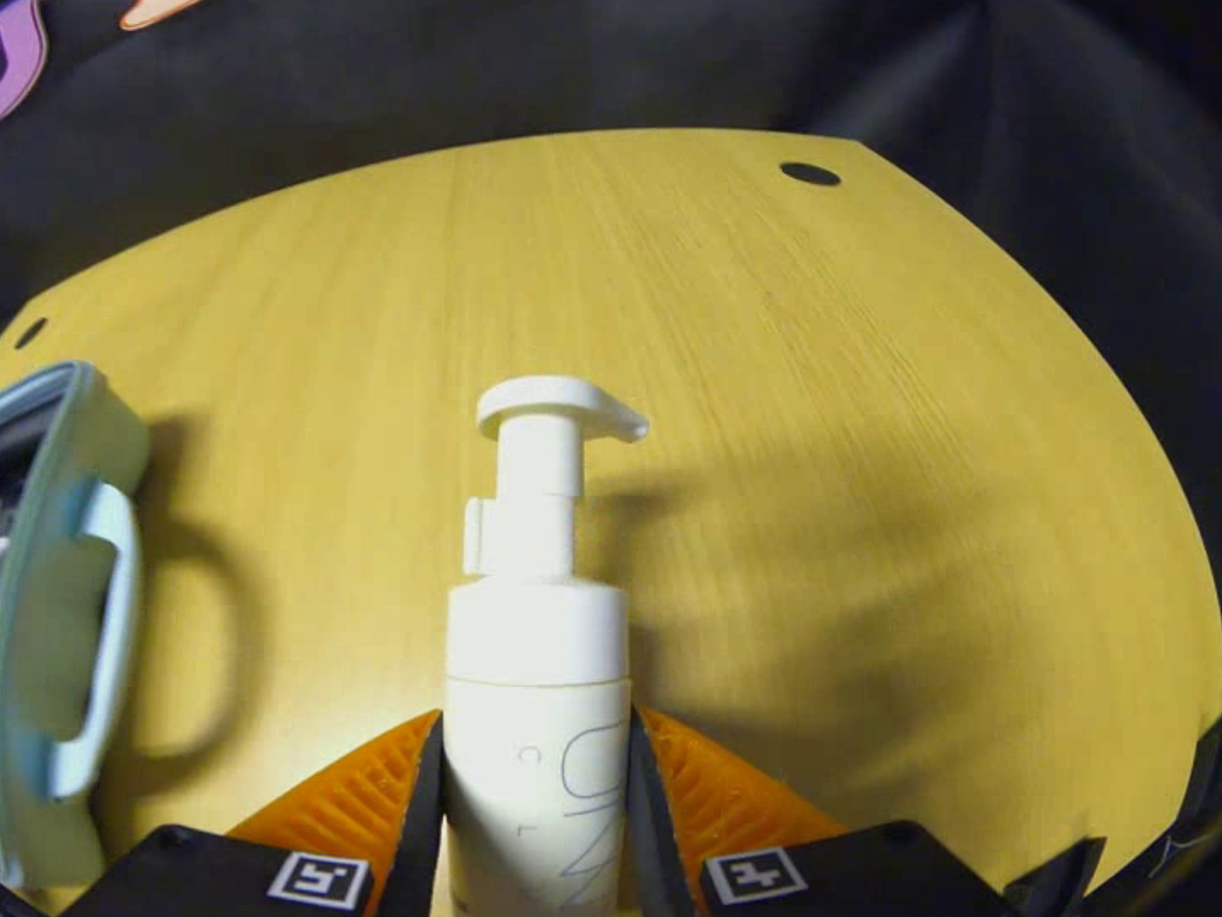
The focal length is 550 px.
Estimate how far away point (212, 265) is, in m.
0.379
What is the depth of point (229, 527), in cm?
23.0
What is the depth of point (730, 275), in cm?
28.5
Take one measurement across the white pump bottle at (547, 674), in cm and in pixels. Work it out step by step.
Physical span: about 4.2 cm
Edge pixels: (446, 669), (629, 679)
Span in pixels = sqrt((629 - 446)^2 + (679 - 669)^2) = 183 px
